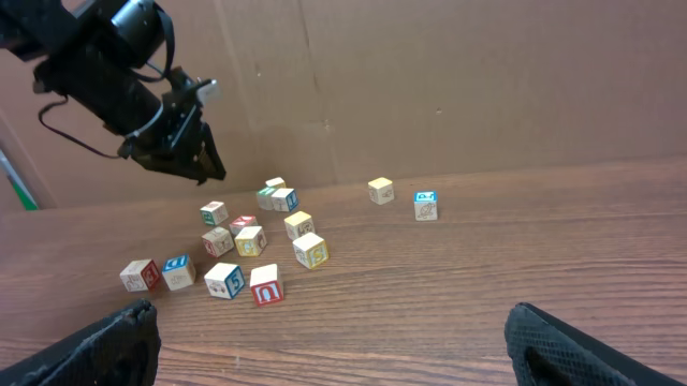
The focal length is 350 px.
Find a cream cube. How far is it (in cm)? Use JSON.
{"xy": [380, 187], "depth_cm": 54.2}
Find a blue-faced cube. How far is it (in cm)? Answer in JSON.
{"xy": [425, 197], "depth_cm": 48.0}
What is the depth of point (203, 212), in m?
0.589
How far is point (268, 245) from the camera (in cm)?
50.3
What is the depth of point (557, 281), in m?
0.340
